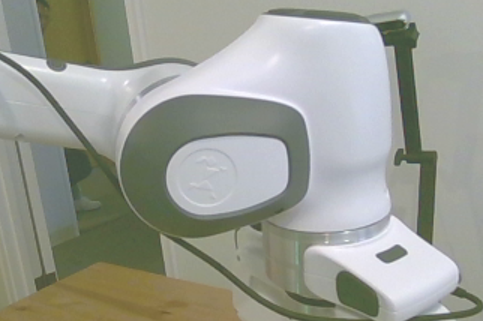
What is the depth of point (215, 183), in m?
0.33
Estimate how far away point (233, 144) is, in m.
0.32
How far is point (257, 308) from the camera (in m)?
0.48
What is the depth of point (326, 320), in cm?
41.1
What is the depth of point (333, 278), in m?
0.36
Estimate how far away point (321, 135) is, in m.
0.34
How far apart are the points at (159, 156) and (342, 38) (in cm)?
12.3
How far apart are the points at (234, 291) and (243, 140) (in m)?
0.21
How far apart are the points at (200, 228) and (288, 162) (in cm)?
6.3
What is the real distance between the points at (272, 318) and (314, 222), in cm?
12.9
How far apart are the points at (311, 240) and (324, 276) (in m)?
0.02
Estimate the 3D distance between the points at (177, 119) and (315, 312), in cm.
18.6
